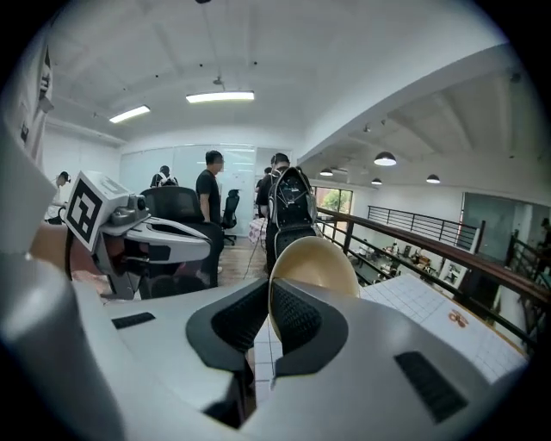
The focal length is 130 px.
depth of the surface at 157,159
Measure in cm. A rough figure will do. 292
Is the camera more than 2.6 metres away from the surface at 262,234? Nope.
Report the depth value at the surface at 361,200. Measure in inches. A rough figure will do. 250
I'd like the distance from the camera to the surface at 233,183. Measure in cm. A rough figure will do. 332
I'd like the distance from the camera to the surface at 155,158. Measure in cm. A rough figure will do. 290
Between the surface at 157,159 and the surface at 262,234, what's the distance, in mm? 4018
